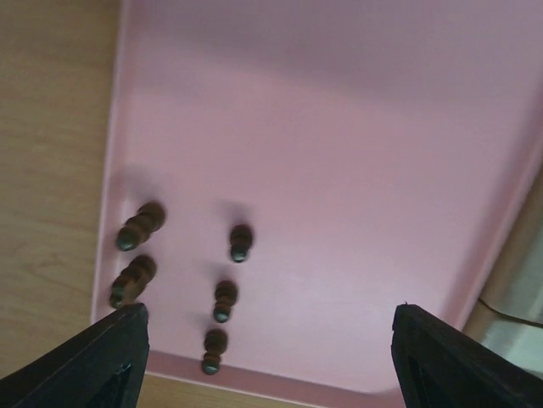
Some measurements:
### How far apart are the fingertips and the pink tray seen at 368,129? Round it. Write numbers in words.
Thirteen centimetres

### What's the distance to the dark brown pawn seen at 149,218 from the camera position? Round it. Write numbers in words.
Eighteen centimetres

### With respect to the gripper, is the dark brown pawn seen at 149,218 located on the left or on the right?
Left

